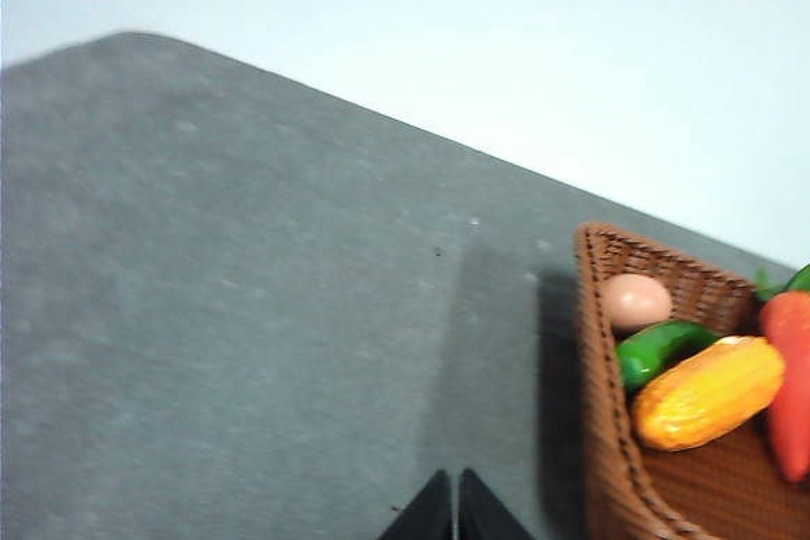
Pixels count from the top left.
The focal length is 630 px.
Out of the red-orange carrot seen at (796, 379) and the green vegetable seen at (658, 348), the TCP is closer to the green vegetable.
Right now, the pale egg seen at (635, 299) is thirty-three centimetres from the gripper tips.
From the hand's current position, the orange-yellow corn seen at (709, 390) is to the right.
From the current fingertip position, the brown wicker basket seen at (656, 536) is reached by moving seven centimetres to the right, seven centimetres down and eight centimetres forward.
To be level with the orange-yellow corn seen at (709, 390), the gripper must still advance twenty-one centimetres.
